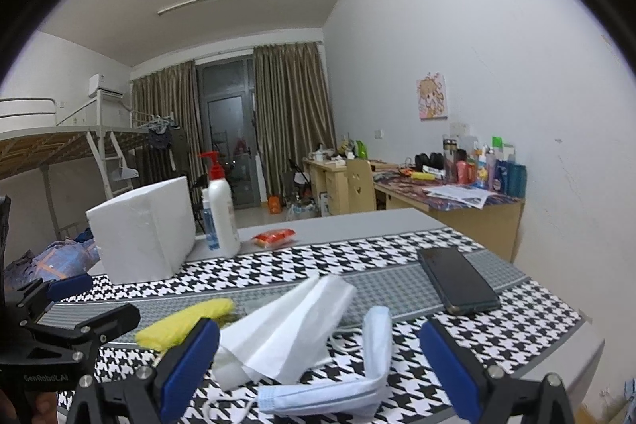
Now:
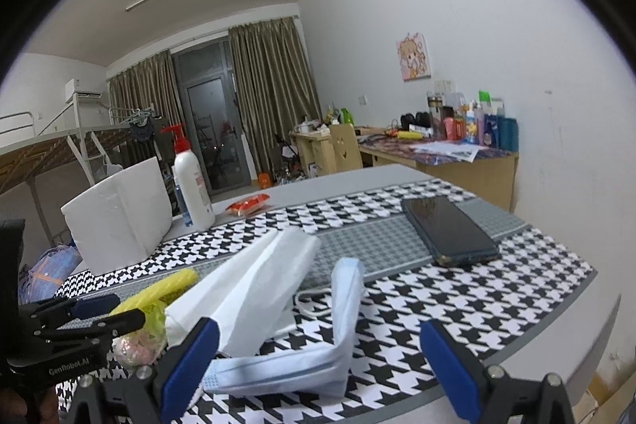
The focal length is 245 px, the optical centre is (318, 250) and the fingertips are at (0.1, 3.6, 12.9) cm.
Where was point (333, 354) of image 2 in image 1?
[375, 384]
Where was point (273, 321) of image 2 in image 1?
[314, 355]
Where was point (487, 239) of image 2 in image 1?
[490, 291]
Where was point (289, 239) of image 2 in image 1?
[332, 286]
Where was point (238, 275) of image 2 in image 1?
[285, 314]
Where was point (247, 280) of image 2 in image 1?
[296, 320]
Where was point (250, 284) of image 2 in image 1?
[300, 324]
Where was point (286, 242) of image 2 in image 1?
[329, 288]
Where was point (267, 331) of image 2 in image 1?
[308, 363]
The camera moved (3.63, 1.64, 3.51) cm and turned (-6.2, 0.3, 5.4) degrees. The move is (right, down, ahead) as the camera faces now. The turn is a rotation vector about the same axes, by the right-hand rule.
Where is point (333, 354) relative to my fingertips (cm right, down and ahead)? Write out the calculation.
Match in image 1: (375, 384)
Lens distortion: too large to triangulate
Depth ~ 11.0 cm
Right of the camera ~ 0.7 cm
Down from the camera ~ 5.0 cm
Offset = (right, down, depth) - fingertips = (0.7, 5.0, 11.0) - (0.1, 3.6, 12.9) = (0.6, 1.4, -1.9) cm
If I closed now, would that point be between the fingertips? yes
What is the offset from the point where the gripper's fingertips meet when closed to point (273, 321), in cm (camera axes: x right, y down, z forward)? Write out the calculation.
Match in image 1: (314, 355)
Lens distortion: small
With the camera's turn undone = (314, 355) rotated by (6.2, -0.3, -5.4) degrees = (321, 325)
Parallax in x = 321 - 273 = 48 px
Pixels from centre = 321 - 318 = 3 px
Depth = (focal length * move right - pixels from centre * move ahead) / parallax = (245 * 3.63 - 3 * 3.51) / 48 = (889.35 - 10.53) / 48 = 878.82 / 48 = 18.3 cm
Right of the camera ~ -3.5 cm
Down from the camera ~ 5.6 cm
Offset = (right, down, depth) - fingertips = (-3.5, 5.6, 18.3) - (0.1, 3.6, 12.9) = (-3.6, 2.0, 5.4) cm
If I closed now, would that point be between the fingertips? no
